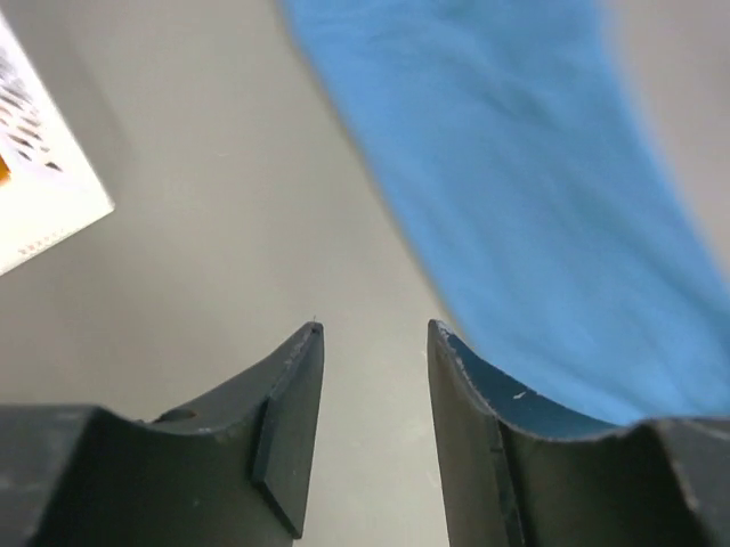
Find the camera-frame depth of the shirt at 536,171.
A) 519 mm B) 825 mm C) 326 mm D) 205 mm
C) 326 mm
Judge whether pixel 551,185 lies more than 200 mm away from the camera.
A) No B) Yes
B) Yes
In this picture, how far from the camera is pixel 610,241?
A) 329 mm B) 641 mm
A) 329 mm
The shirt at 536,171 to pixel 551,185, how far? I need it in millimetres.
15 mm
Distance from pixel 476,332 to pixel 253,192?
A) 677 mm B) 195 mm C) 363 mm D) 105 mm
B) 195 mm
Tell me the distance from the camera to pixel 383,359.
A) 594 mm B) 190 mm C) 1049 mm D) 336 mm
D) 336 mm
